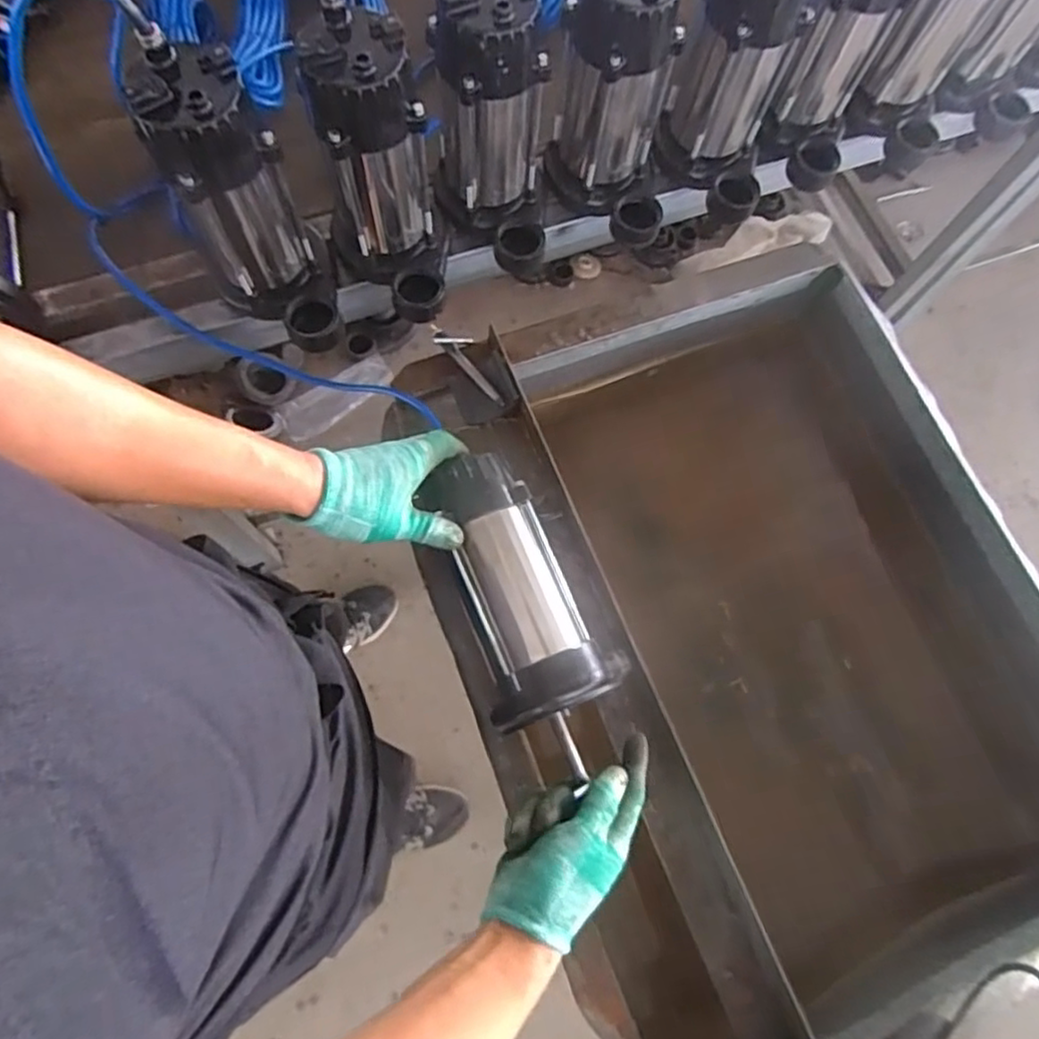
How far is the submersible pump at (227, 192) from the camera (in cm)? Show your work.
Edge pixels: (151, 29), (296, 302)
Actual size ≈ 28.2 cm
Size in pixels = √((296 - 151)² + (302 - 29)²) = 309 px
Focal length ≈ 660 px
Depth = focal length × actual size / size in pixels = 660 × 28.2 / 309 = 60.2 cm
